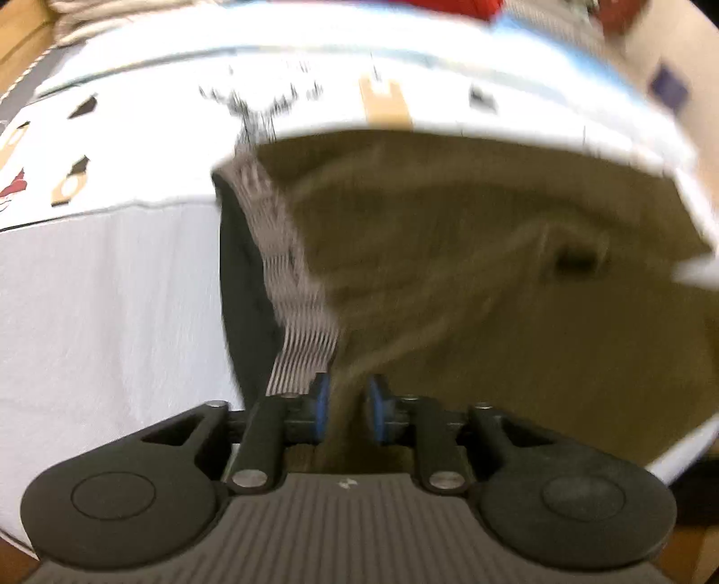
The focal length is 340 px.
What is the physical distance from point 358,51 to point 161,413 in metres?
0.54

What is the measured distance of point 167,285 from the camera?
245 millimetres

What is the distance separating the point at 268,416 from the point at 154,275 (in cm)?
22.1

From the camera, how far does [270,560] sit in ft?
0.13

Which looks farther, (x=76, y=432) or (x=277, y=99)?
(x=277, y=99)

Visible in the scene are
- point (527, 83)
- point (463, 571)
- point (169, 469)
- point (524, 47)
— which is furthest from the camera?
point (524, 47)

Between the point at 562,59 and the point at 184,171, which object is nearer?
the point at 184,171

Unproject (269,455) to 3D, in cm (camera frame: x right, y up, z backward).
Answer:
(-1.8, -3.5, -6.8)

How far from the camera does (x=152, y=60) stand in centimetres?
37.7

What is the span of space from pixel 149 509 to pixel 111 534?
0.01 metres

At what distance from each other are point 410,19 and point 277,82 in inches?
15.83

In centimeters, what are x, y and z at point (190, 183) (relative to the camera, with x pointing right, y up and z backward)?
(-15.6, 11.3, -28.7)

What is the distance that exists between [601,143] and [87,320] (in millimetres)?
789

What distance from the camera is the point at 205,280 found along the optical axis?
25.2 centimetres

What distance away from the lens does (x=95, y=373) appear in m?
0.21

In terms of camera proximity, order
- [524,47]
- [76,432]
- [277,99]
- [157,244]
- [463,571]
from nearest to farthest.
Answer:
1. [463,571]
2. [76,432]
3. [157,244]
4. [277,99]
5. [524,47]

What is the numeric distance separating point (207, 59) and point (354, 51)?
0.758 ft

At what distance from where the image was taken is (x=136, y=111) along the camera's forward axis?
12.86 inches

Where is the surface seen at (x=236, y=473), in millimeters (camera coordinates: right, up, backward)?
(-24, -36, -60)

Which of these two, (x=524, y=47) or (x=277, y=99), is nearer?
(x=277, y=99)

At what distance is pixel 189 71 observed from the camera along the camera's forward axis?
0.37 meters

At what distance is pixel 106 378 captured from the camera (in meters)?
0.21

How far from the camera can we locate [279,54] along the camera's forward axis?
398 mm
